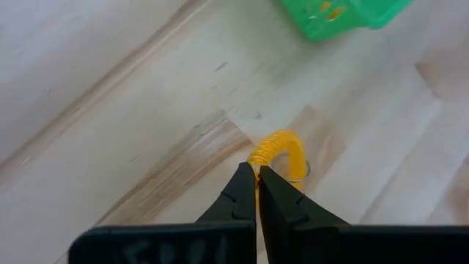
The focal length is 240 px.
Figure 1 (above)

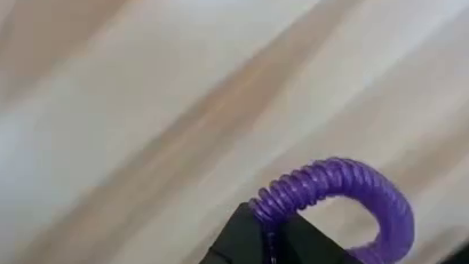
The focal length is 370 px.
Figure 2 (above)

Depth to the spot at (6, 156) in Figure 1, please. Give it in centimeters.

Estimated at 12.2 cm.

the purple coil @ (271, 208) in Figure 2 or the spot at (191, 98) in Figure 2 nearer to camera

The purple coil @ (271, 208) in Figure 2 is closer.

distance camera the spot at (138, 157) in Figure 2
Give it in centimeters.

I'd estimate 16.3 cm.

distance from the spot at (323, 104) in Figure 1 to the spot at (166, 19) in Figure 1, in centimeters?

Roughly 11.8 cm in a straight line.

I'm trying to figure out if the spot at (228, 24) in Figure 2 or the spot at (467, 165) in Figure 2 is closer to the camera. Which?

The spot at (228, 24) in Figure 2 is nearer the lens.

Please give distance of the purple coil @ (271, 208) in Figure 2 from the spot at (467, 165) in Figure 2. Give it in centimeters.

Around 17.9 cm, point to point.

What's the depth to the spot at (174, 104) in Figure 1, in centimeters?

Maybe 14.3 cm.

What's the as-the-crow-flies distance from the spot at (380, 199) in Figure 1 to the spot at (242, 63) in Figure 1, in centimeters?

The distance is about 14.2 cm.

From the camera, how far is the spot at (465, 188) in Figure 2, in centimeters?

It's 22.5 cm away.

